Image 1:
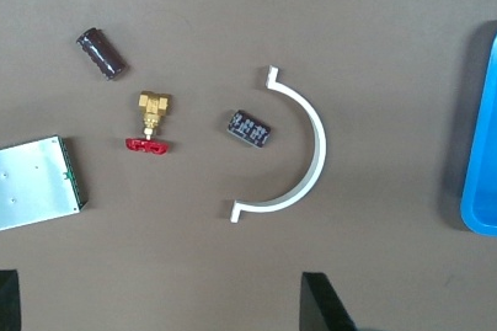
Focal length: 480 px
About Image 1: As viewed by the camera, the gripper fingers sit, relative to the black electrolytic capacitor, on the right.
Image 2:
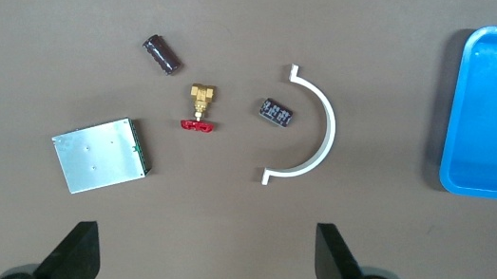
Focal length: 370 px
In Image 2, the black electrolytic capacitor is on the left.
